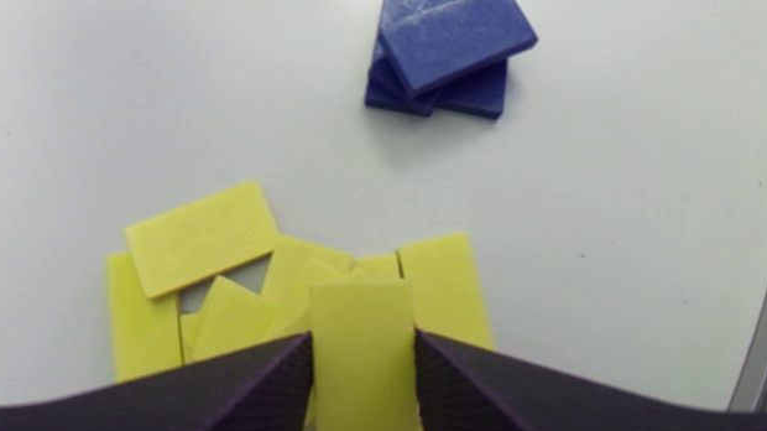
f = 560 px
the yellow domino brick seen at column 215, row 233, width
~2.2 cm
